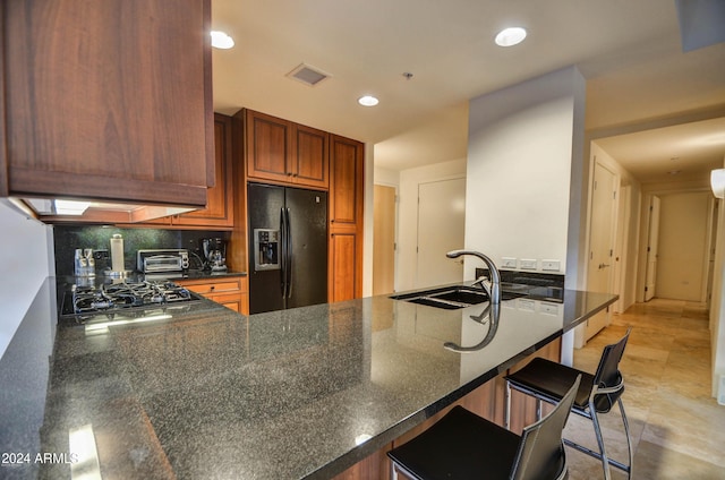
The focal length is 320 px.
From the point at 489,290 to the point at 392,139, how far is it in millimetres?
2540

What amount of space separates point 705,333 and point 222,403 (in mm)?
5818

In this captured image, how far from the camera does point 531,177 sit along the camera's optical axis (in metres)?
2.20

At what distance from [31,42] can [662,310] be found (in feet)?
24.1

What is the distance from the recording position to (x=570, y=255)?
6.95 feet

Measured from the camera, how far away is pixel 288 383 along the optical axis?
0.70 m

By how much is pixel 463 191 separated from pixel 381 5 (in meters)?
3.50

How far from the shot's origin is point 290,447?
1.61 ft

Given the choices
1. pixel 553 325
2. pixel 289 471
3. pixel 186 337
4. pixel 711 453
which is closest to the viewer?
pixel 289 471

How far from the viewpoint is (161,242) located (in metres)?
2.90

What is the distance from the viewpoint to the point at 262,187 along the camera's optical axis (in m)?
2.90

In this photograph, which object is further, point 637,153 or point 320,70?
point 637,153

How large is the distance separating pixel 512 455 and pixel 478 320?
1.65 feet

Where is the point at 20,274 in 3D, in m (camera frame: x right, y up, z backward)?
(-2.29, -0.23, -2.12)

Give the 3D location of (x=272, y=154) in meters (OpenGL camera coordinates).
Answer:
(-0.84, 0.80, -2.94)

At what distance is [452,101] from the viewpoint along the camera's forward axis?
254 centimetres

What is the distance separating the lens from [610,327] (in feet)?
14.0

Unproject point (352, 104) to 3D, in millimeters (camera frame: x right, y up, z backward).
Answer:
(-81, 1138, -2650)

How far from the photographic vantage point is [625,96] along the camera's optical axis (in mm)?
2451

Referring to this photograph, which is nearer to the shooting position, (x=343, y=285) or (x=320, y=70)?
(x=320, y=70)

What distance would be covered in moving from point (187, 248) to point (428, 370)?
2942 millimetres

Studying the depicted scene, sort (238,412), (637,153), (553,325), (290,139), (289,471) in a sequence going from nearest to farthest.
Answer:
(289,471), (238,412), (553,325), (290,139), (637,153)

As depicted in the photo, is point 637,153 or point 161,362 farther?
point 637,153
